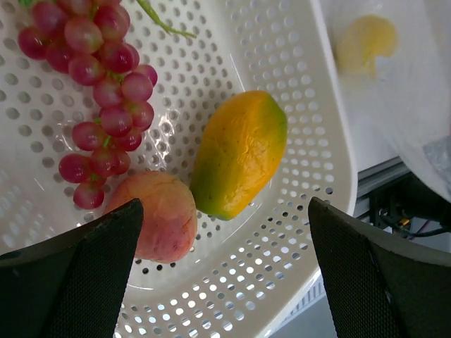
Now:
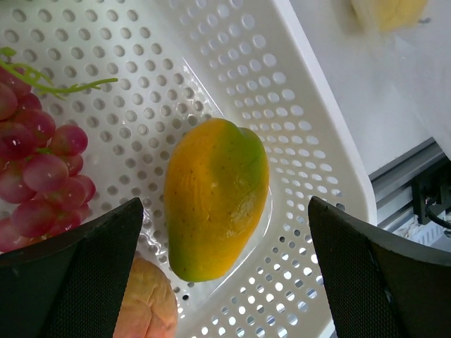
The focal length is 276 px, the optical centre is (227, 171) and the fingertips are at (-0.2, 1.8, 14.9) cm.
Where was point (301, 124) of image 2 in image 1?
[314, 116]
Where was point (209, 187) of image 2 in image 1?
[254, 128]
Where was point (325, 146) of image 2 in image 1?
[329, 137]
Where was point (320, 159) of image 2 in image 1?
[323, 147]
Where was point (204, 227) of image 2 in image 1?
[242, 158]
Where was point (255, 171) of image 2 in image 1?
[282, 131]
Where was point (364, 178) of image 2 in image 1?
[354, 171]
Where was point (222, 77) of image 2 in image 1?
[252, 65]
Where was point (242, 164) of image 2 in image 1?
[276, 121]
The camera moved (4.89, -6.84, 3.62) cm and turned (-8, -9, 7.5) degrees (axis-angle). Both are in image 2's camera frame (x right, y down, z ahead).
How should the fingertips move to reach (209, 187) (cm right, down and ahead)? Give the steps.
Same point in image 1: (254, 128)
Lens distortion: small
Without the rotation = (254, 128) rotated by (8, 9, -7.5) degrees = (292, 79)
Disparity in y = 79 − 187 = -108 px
Pixels from centre = 79 − 171 = -92 px
Depth = (focal length × move down − pixels from centre × move ahead) ÷ disparity = (276 × (-6.84) − (-92) × 3.62) ÷ (-108) = (-1887.84 − (-333.04)) ÷ (-108) = -1554.8 ÷ (-108) = 14.4 cm
Right of the camera = (x − centre x) × depth ÷ focal length = (209 − 227) × 14.4 ÷ 276 = -0.9 cm
Down from the camera = (y − centre y) × depth ÷ focal length = (187 − 171) × 14.4 ÷ 276 = 0.8 cm
Offset = (right, down, depth) − fingertips = (-0.9, 0.8, 14.4) − (-0.2, 1.8, 14.9) = (-0.7, -1.0, -0.5) cm
Between the fingers? maybe
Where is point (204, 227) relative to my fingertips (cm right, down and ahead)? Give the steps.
Same point in image 1: (242, 158)
Lens distortion: small
Without the rotation = (242, 158) rotated by (8, 9, -7.5) degrees = (282, 113)
Disparity in y = 113 − 227 = -114 px
Pixels from centre = 113 − 171 = -58 px
Depth = (focal length × move down − pixels from centre × move ahead) ÷ disparity = (276 × (-6.84) − (-58) × 3.62) ÷ (-114) = (-1887.84 − (-209.96)) ÷ (-114) = -1677.88 ÷ (-114) = 14.7 cm
Right of the camera = (x − centre x) × depth ÷ focal length = (204 − 227) × 14.7 ÷ 276 = -1.2 cm
Down from the camera = (y − centre y) × depth ÷ focal length = (227 − 171) × 14.7 ÷ 276 = 3.0 cm
Offset = (right, down, depth) − fingertips = (-1.2, 3.0, 14.7) − (-0.2, 1.8, 14.9) = (-1.0, 1.2, -0.2) cm
Between the fingers? yes
